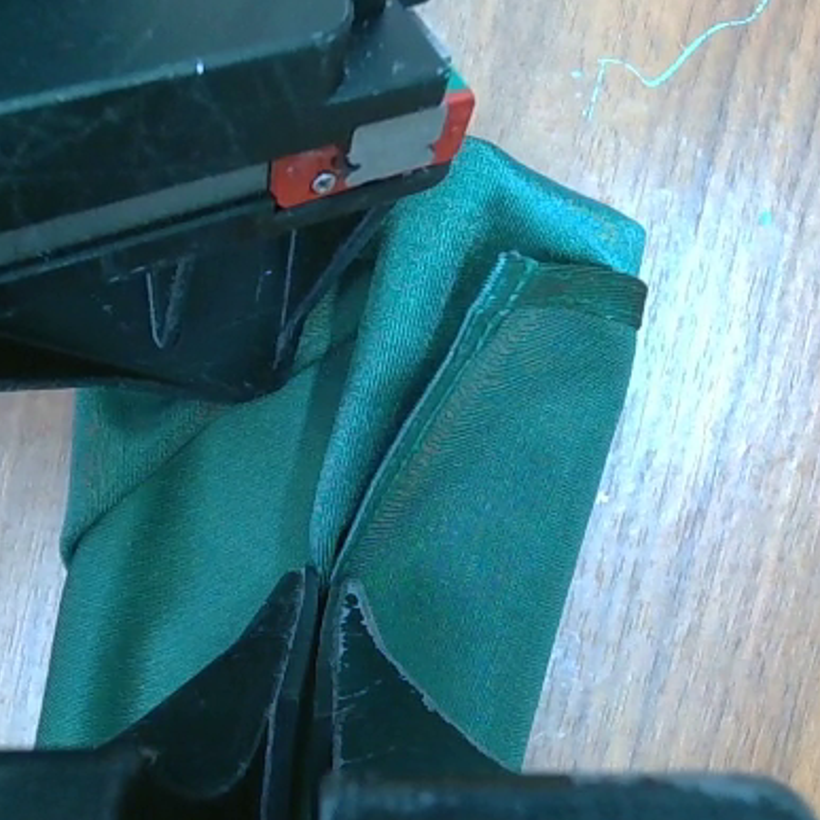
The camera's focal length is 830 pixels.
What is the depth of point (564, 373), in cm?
15.5
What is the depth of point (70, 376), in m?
0.12
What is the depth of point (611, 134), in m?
0.17
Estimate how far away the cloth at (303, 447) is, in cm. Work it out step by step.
Physical size ~ 10.2 cm
Opposite edges: (77, 421), (597, 482)
Size in the image = sqrt((597 - 77)**2 + (482 - 421)**2) = 524 px
Distance from the camera = focal length * physical size / size in the image = 830 * 10.2 / 524 = 16.2 cm
